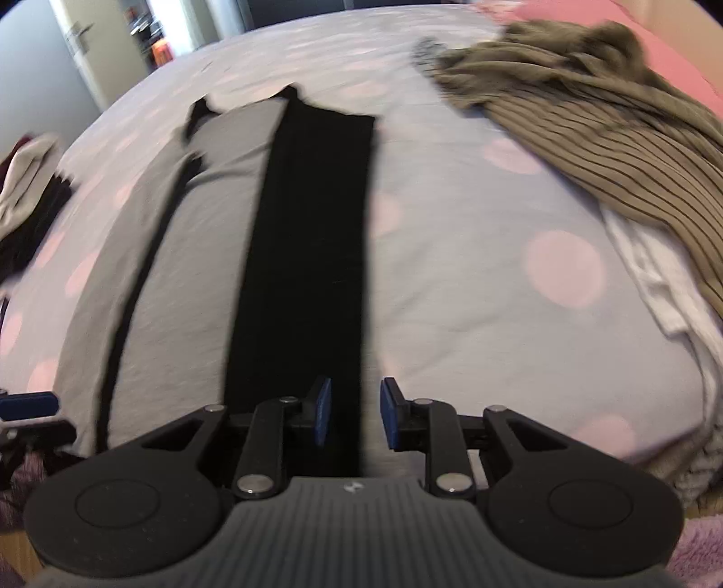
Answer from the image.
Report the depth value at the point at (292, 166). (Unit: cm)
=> 31.9
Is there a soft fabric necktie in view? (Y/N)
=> N.
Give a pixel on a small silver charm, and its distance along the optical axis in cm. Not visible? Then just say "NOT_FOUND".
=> NOT_FOUND
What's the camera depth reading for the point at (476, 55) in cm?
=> 33.9
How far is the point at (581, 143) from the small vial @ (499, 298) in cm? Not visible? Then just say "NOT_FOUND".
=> NOT_FOUND
